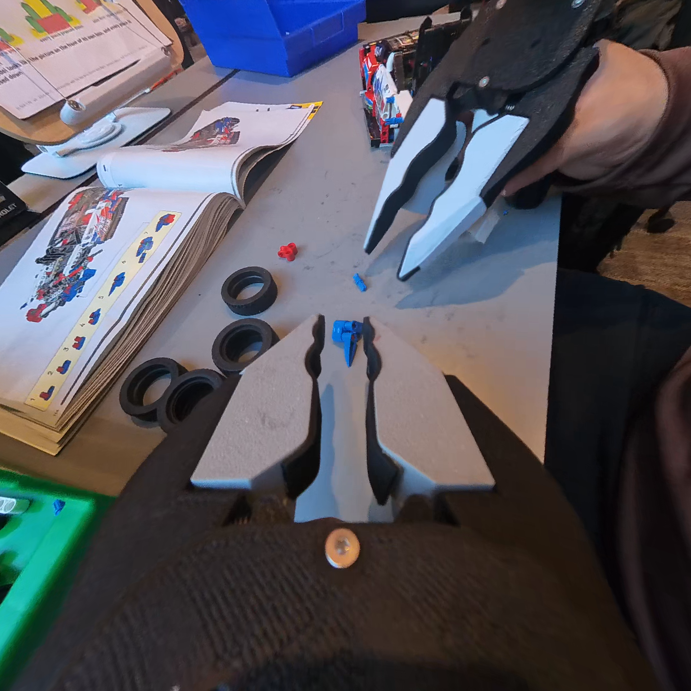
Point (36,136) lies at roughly 34 cm from the camera.
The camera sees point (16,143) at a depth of 135 cm.
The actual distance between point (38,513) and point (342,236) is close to 28 cm.
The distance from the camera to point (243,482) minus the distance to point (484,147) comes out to -10 cm.
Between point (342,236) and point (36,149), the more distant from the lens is point (36,149).
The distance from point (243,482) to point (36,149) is 218 cm.
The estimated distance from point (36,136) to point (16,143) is 169 cm.
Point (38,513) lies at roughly 17 cm from the camera.
